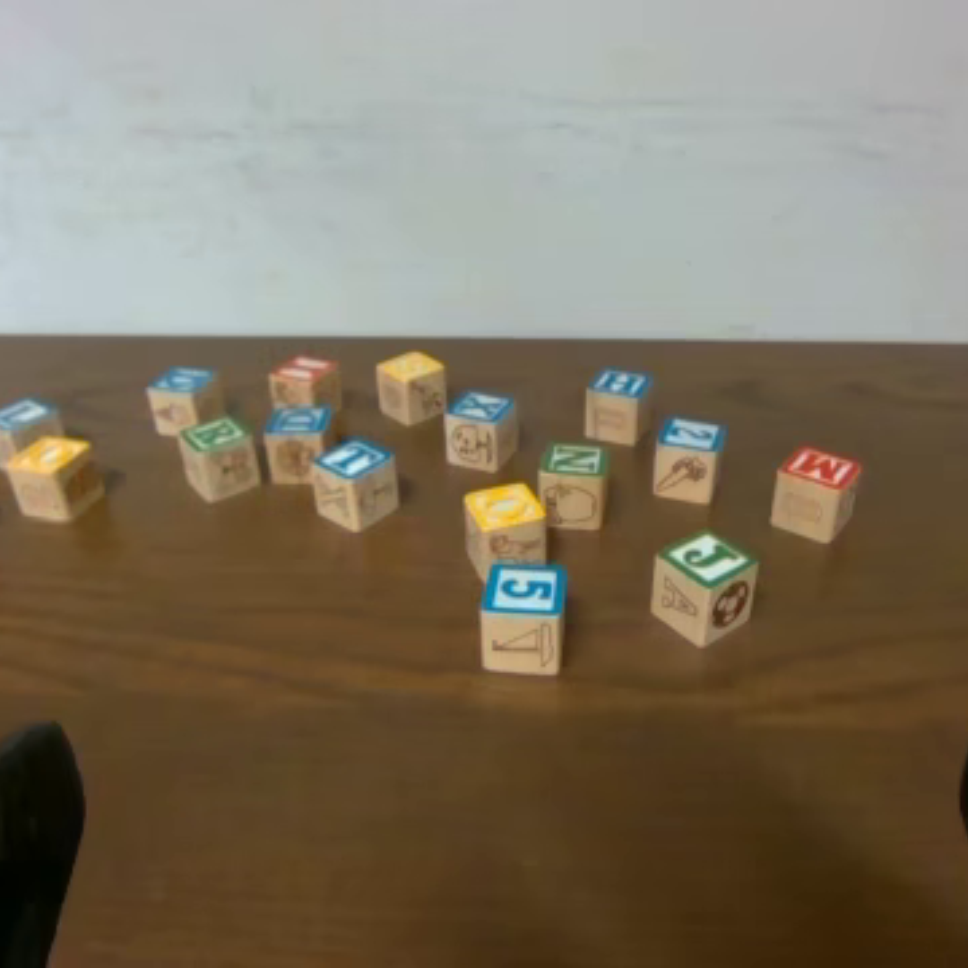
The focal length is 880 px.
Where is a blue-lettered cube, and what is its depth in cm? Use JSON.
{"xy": [479, 426], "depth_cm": 45.4}
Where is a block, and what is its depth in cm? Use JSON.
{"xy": [522, 606], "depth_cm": 32.6}
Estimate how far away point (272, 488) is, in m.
0.46
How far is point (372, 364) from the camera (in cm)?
58.6
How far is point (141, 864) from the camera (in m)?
0.27
